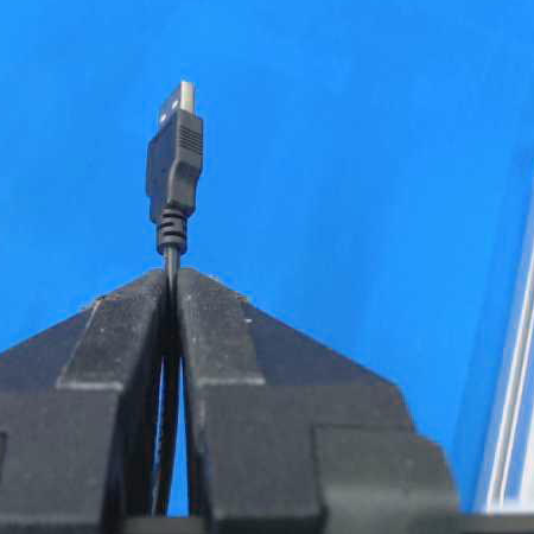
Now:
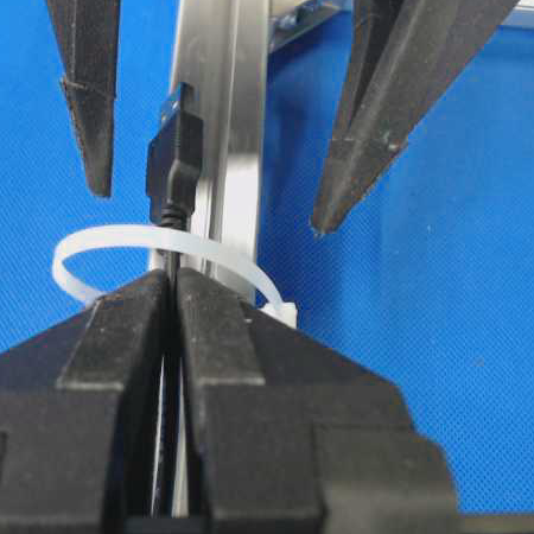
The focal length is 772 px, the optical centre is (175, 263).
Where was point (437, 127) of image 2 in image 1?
out of view
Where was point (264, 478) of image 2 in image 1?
on the gripper
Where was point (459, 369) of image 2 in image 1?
out of view
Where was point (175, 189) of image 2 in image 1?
moved
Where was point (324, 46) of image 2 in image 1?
out of view
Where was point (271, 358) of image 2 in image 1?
on the gripper
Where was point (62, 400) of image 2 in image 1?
on the gripper
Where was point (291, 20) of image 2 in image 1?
out of view
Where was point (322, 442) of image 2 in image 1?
on the gripper
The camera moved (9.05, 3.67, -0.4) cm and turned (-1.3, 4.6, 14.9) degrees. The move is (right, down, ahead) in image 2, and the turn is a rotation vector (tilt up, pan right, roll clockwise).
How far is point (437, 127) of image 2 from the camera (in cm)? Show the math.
In image 1: out of view, so can't triangulate
Depth ≈ 26.1 cm
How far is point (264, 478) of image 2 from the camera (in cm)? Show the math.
In image 1: it moves with the camera, so can't triangulate
Depth ≈ 7.2 cm
